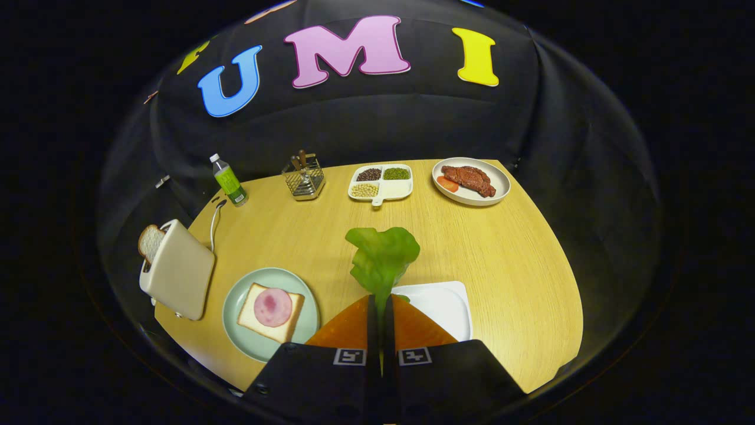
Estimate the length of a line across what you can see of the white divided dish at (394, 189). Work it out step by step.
Actual size ≈ 16.6 cm
Edges: (349, 185), (412, 185)
Apparent size = 412 − 349 = 63 px
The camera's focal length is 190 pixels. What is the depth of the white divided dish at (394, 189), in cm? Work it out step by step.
Distance = focal length × actual size / apparent size = 190 × 16.6 / 63 = 50.1 cm
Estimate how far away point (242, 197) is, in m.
0.533
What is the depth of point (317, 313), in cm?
24.1
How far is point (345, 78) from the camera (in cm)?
42.1
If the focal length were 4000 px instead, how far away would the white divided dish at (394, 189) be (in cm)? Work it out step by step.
Distance = focal length × actual size / apparent size = 4000 × 16.6 / 63 = 1054.0 cm
